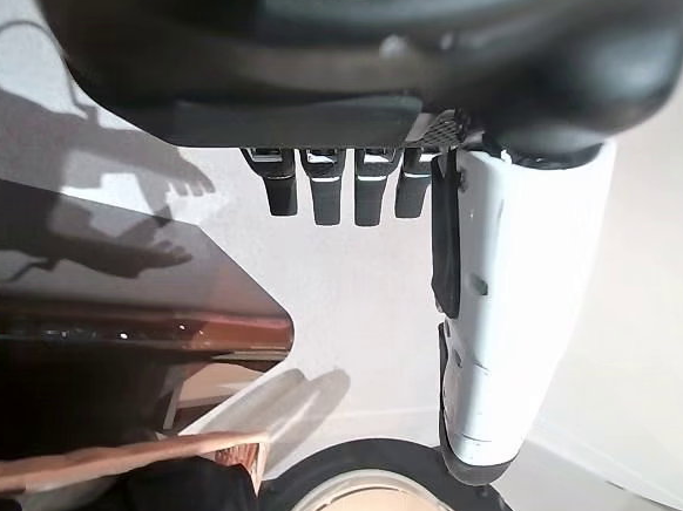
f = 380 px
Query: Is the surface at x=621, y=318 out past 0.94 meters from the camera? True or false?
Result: True
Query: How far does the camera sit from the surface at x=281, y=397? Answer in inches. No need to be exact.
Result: It's 32 inches away.
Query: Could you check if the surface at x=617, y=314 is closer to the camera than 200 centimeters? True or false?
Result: True
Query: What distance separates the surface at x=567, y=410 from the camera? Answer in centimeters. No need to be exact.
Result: Approximately 140 centimeters.
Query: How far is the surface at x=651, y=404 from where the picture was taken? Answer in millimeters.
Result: The camera is 1213 millimeters from the surface at x=651, y=404.
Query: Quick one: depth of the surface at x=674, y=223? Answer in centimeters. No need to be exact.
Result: I'd say 119 centimeters.
